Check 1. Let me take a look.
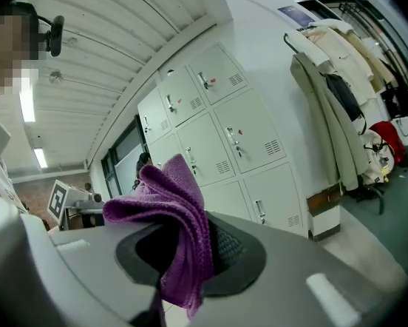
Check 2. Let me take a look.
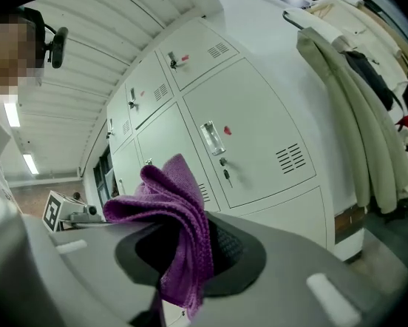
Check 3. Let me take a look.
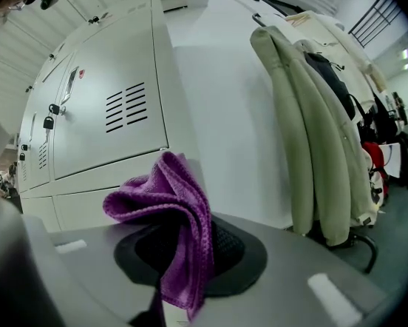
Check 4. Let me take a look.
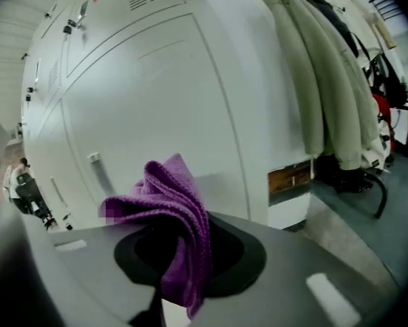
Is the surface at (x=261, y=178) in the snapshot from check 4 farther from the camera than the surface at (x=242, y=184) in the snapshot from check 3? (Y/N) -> N
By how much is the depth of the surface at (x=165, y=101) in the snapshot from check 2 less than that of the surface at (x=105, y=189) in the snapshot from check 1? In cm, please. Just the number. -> 256.6
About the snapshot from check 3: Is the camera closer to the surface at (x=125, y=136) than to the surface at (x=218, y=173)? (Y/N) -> Y
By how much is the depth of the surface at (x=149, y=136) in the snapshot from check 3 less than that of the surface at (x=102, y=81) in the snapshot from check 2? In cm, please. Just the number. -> 97.9
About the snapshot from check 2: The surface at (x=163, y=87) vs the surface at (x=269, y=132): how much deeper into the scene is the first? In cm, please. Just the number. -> 13.2
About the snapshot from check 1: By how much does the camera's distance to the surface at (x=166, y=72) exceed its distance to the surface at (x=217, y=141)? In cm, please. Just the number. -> 65.1
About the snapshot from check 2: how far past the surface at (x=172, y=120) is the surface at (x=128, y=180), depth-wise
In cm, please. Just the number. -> 13.1
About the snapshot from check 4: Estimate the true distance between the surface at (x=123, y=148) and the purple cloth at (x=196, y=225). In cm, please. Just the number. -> 13.8
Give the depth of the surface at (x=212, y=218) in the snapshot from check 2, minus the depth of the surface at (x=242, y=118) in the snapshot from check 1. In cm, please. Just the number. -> -50.4
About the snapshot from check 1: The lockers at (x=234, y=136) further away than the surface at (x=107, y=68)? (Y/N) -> N
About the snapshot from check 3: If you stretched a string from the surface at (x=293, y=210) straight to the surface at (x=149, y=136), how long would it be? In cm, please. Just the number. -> 53.9
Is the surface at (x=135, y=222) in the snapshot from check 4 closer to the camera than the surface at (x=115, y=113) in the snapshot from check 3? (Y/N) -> Y
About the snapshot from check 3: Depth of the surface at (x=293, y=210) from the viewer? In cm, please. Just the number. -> 37.0
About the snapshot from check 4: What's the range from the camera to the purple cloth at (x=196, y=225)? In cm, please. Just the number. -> 8.0
